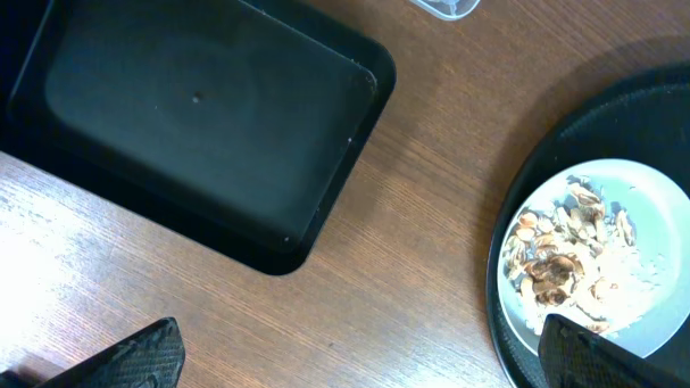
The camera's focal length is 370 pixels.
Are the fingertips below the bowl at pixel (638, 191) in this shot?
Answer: Yes.
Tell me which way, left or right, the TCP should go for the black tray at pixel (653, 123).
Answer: Right.
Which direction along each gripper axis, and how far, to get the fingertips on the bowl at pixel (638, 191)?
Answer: Right 0.237 meters; down 0.056 meters; forward 0.221 meters.
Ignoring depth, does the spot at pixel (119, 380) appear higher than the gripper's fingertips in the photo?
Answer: No.
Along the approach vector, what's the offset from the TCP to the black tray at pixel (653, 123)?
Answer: About 0.251 meters.
